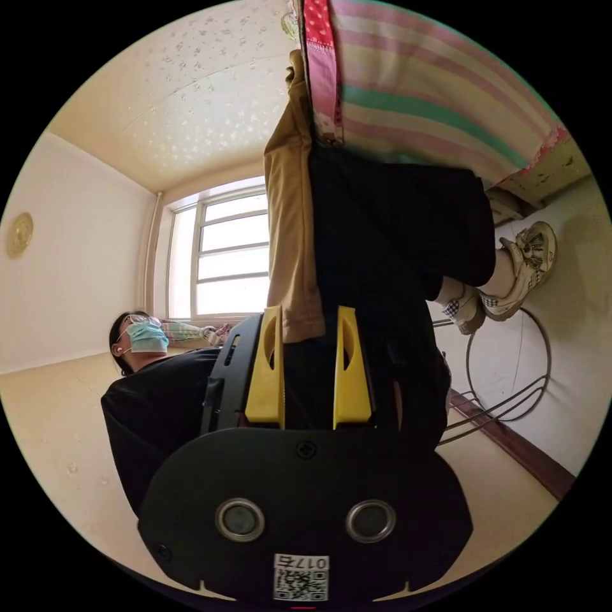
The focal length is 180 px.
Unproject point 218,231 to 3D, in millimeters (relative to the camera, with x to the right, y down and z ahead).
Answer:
(-1134, -1043, 1986)

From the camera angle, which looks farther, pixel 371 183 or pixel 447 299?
pixel 447 299

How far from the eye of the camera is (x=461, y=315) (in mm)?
345

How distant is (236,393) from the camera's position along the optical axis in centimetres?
6.6

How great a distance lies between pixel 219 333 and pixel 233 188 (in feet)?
5.891

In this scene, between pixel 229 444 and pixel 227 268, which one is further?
pixel 227 268

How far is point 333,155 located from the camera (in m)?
0.179

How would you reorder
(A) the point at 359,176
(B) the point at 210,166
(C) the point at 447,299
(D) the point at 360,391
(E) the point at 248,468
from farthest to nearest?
(B) the point at 210,166 > (C) the point at 447,299 > (A) the point at 359,176 > (D) the point at 360,391 > (E) the point at 248,468

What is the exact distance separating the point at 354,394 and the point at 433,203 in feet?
0.888

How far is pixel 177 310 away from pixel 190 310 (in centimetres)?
30.6

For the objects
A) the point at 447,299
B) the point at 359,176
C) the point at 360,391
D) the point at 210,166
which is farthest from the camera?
the point at 210,166

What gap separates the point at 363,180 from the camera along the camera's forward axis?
184 mm

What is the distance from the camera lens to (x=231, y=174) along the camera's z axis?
169.7cm

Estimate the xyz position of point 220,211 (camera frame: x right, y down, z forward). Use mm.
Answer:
(-1151, -1343, 1988)

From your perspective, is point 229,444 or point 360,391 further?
point 360,391

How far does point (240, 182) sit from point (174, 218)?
49.92 inches

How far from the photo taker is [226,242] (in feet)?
6.463

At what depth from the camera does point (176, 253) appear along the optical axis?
2.067 meters

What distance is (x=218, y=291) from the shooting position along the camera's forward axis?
1982 mm

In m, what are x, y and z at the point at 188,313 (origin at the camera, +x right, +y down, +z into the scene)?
(-1.568, 0.015, 2.062)

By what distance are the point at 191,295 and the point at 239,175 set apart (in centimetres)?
160.7

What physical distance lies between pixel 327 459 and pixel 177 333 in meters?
2.213

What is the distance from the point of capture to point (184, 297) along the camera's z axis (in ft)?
6.778
